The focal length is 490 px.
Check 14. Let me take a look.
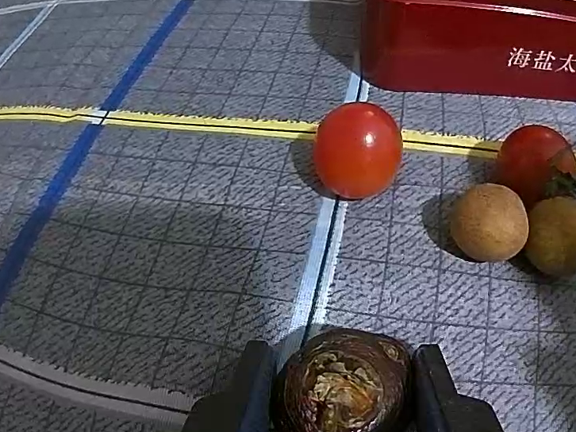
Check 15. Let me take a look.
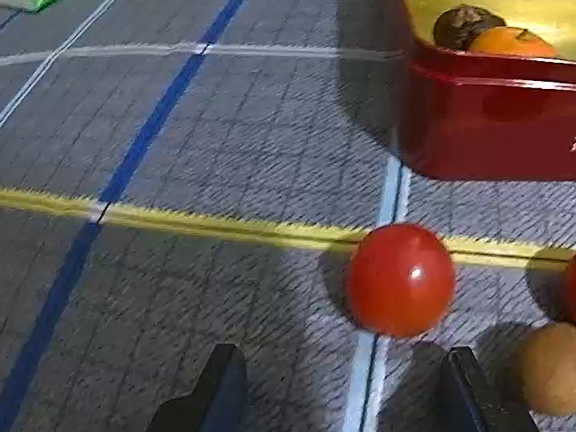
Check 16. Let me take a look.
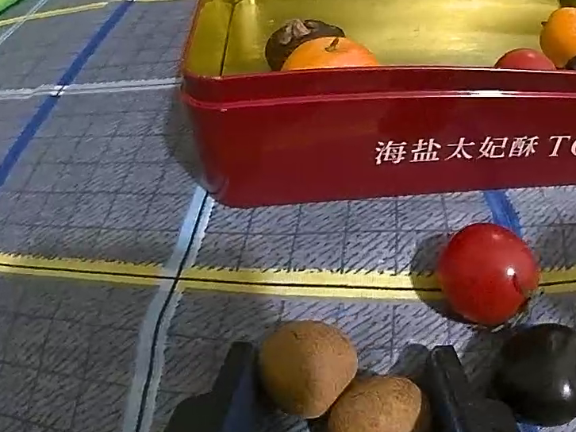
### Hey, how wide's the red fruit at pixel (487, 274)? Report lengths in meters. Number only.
0.028

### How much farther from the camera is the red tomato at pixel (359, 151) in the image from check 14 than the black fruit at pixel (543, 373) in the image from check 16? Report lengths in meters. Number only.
0.037

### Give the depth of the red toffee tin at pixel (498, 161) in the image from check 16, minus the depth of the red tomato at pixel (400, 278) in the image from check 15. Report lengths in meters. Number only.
0.042

